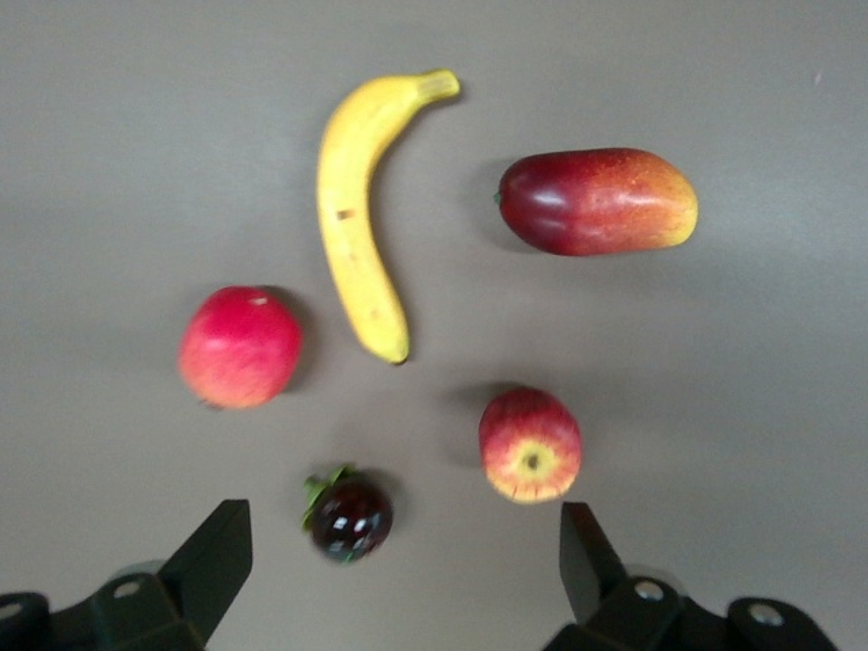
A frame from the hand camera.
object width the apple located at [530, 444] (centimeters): 6.4
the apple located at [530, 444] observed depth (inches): 12.9
